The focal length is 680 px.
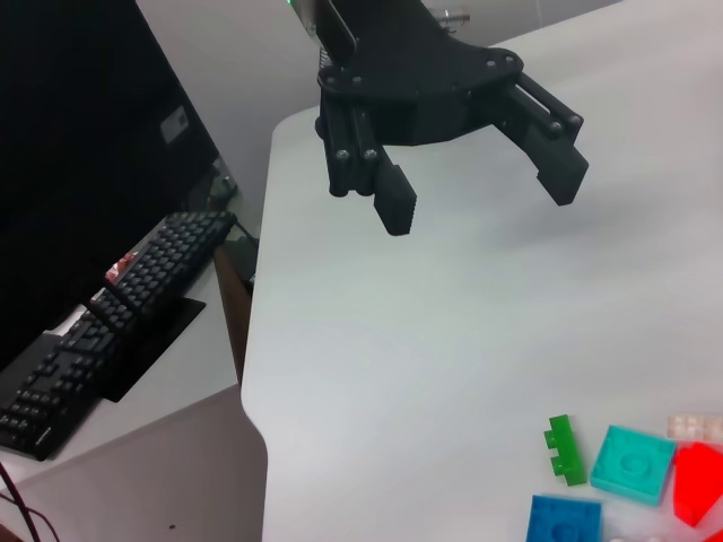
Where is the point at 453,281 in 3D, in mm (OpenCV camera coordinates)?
(59, 5, 473)

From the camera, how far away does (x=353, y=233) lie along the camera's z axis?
557mm

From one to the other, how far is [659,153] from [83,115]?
604 mm

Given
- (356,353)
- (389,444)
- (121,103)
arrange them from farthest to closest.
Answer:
(121,103) → (356,353) → (389,444)

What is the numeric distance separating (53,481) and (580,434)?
2.164 ft

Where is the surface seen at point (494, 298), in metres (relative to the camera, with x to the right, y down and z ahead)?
(0.083, 0.016, 0.446)

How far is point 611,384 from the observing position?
36.5 centimetres

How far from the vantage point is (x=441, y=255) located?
498 millimetres

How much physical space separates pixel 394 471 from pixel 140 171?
621mm

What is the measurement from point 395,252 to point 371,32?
206 mm

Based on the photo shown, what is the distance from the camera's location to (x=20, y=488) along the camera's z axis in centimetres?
78.2

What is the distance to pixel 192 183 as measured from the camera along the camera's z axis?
0.950 m

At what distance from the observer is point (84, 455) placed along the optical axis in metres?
0.779

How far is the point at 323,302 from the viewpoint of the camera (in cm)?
50.5

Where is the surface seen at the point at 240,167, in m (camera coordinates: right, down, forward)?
(-0.164, -0.138, 0.880)

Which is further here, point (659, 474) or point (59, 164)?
point (59, 164)

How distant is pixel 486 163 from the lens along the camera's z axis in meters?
0.564

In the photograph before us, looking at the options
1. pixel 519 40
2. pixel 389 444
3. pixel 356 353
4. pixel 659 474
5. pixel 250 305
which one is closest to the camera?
pixel 659 474

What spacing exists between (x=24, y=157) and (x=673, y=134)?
0.623 m

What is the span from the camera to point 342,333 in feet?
1.550

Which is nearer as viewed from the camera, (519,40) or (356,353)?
(356,353)

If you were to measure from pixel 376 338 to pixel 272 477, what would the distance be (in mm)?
113

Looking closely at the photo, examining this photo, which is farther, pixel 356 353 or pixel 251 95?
pixel 251 95
